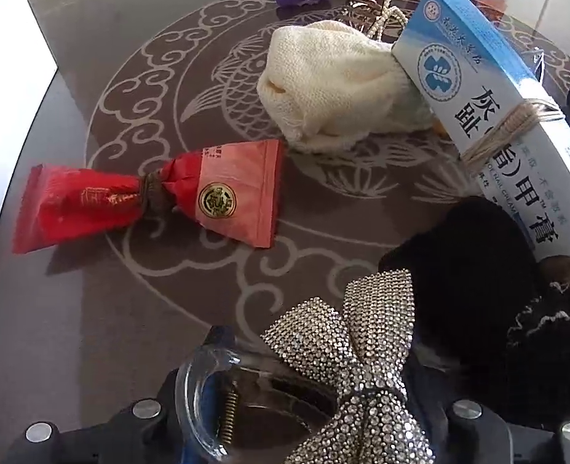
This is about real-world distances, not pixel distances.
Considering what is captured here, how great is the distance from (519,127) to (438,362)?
0.086 metres

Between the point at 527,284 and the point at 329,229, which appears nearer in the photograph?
the point at 527,284

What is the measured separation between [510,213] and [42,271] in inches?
7.81

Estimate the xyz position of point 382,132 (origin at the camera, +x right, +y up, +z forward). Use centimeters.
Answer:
(4.7, 4.8, 17.4)

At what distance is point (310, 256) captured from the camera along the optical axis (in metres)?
0.145

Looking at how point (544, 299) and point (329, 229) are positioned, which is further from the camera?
point (329, 229)

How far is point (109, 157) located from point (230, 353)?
133 mm

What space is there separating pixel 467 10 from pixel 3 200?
24.8 cm

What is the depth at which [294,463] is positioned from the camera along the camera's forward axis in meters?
0.069

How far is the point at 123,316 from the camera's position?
0.137 metres

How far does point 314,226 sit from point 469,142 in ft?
0.230

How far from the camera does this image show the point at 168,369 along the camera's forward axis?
0.125 metres

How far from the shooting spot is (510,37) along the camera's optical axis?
23.1cm

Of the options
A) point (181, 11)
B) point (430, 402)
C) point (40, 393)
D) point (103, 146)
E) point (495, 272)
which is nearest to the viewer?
point (430, 402)

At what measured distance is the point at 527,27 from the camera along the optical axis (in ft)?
0.803

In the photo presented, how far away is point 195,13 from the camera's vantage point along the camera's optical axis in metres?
0.262

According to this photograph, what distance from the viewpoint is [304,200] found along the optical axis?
0.521 feet

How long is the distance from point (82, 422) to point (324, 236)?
12.1cm

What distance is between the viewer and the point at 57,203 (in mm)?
137

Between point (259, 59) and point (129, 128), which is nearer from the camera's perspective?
point (129, 128)

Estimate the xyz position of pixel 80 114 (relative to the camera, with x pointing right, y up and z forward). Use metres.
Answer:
(-0.130, 0.075, 0.205)

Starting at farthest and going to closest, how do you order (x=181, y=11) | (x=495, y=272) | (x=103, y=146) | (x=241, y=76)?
(x=181, y=11) → (x=241, y=76) → (x=103, y=146) → (x=495, y=272)

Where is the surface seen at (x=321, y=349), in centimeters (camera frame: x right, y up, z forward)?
(0.9, -3.0, 9.3)
